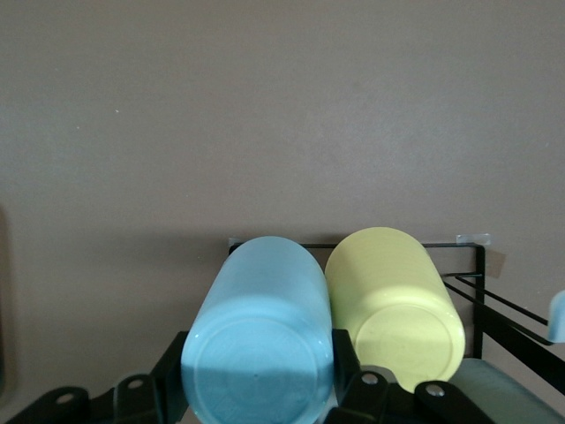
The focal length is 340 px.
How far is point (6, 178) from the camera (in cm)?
32.4
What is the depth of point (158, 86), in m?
0.312
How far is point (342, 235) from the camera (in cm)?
31.9
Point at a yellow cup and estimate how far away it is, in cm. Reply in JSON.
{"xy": [389, 298], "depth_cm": 15.4}
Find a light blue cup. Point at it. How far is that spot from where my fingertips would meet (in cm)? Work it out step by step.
Where the fingertips would meet: at (263, 345), depth ≈ 16.4 cm
Light blue cup: at (258, 359), depth ≈ 12.5 cm
Forward = object depth - fingertip depth = 12.5 - 16.4 = -3.9 cm
Right of the fingertips ≈ 0.0 cm
Down from the fingertips ≈ -1.0 cm
Total distance = sqrt(forward^2 + right^2 + down^2) = sqrt((-3.9)^2 + 0.0^2 + (-1.0)^2) = 4.0 cm
